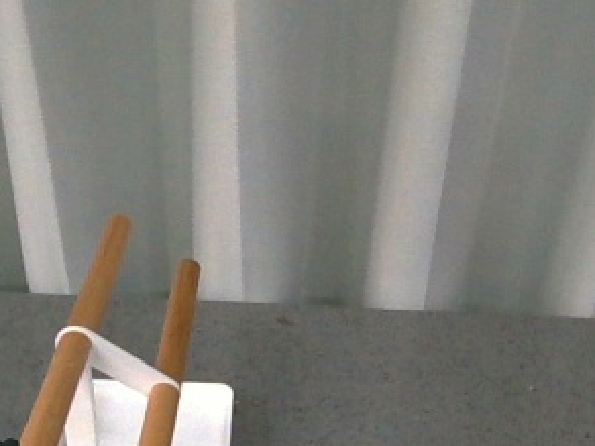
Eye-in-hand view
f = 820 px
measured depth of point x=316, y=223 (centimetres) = 66.9
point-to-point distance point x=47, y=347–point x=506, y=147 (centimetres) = 38.1
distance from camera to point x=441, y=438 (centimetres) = 53.1
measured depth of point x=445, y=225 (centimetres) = 64.3
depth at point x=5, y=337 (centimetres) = 60.2
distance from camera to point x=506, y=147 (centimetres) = 64.2
